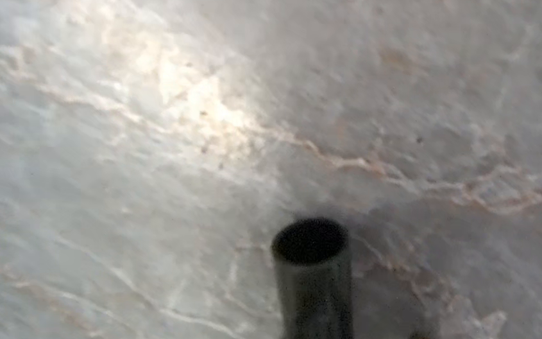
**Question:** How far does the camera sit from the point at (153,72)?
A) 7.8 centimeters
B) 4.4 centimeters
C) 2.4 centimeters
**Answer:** A

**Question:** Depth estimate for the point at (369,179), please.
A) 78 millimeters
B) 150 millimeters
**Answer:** A

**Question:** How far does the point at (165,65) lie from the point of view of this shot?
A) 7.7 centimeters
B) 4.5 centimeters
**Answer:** A

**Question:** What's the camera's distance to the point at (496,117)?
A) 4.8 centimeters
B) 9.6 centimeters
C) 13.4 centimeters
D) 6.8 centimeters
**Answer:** D

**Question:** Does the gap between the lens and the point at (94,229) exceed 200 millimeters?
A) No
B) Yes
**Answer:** A

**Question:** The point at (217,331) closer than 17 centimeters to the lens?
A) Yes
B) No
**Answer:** A

